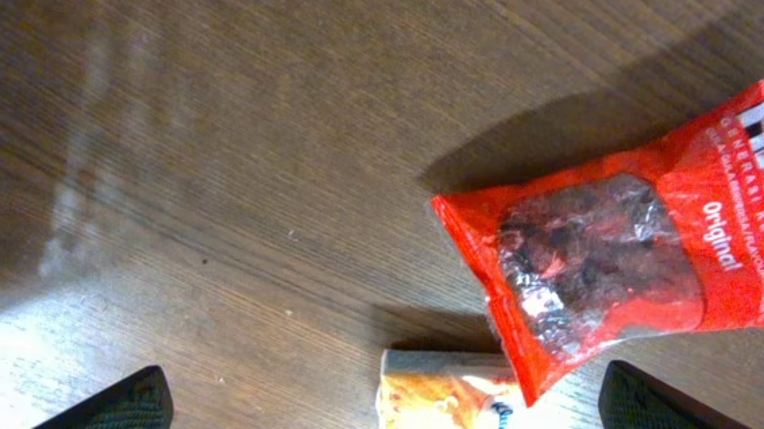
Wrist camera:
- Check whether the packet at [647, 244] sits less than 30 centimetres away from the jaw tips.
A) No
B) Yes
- B
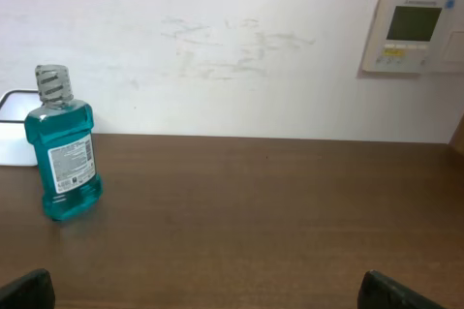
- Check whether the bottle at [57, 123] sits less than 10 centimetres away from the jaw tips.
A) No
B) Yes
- A
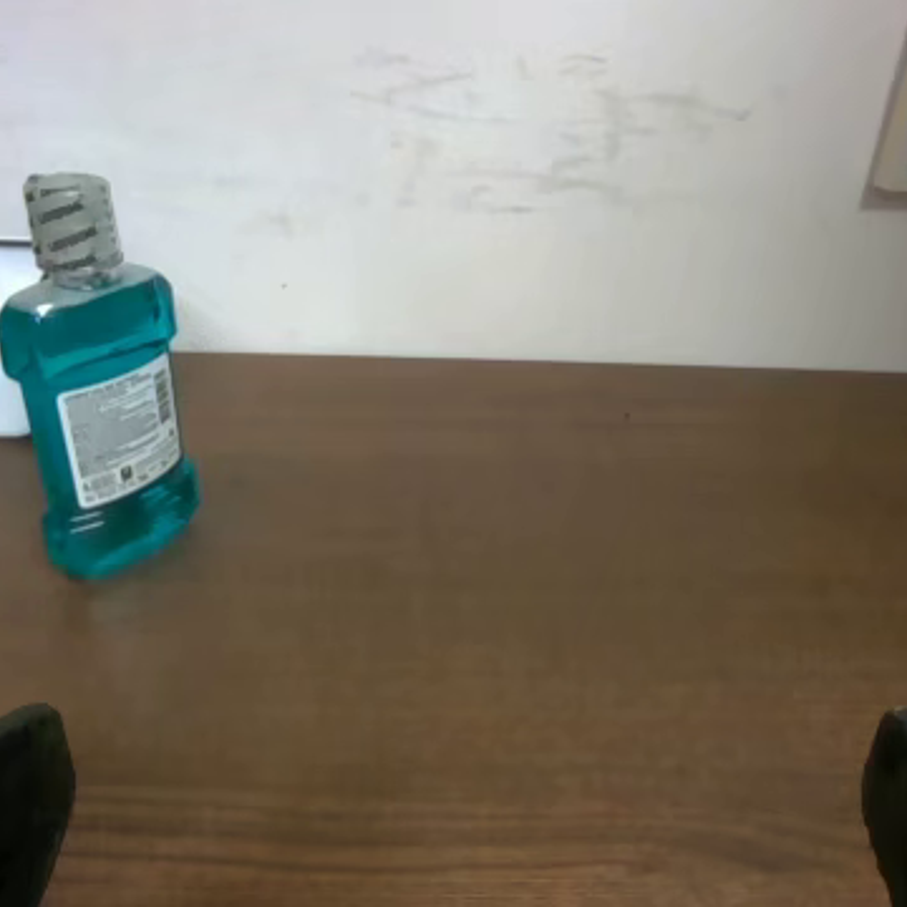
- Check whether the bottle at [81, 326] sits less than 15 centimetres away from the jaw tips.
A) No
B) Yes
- A
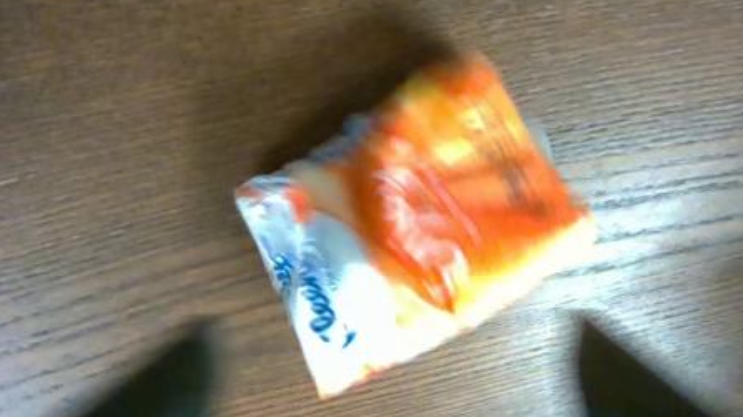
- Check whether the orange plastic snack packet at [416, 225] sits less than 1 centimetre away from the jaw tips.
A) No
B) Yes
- A
